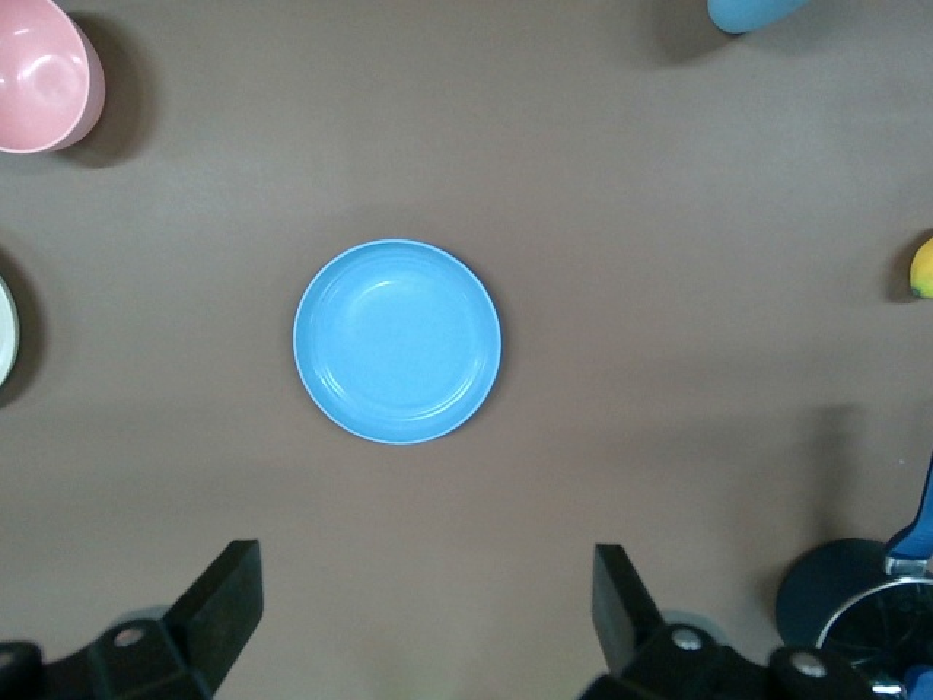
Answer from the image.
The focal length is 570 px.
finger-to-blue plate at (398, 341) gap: 40.6 cm
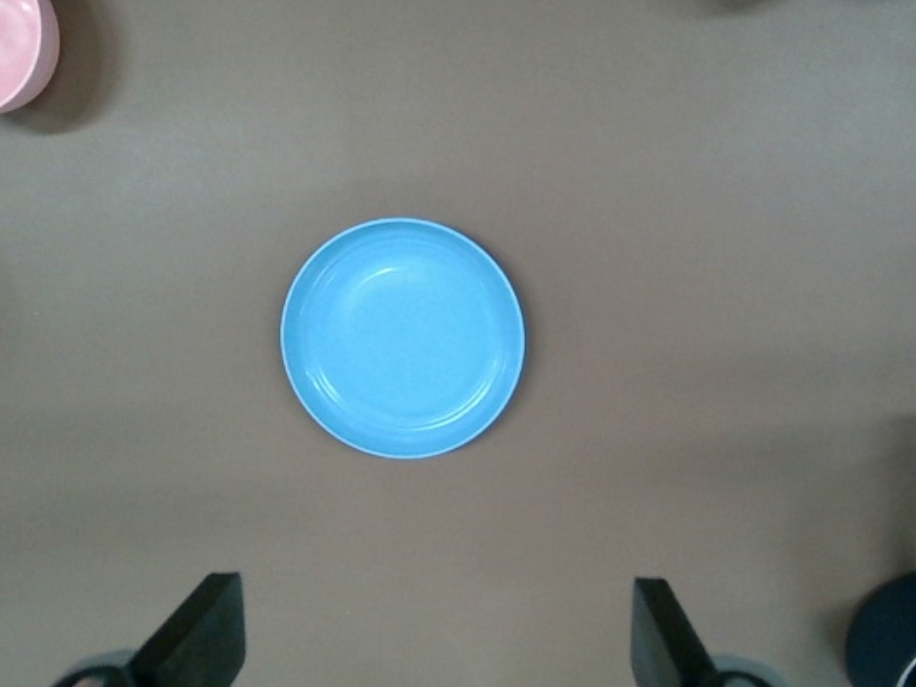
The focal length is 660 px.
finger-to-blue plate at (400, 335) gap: 40.7 cm
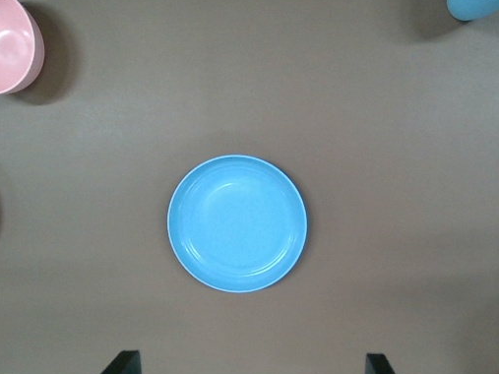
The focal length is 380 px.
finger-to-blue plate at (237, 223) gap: 40.6 cm
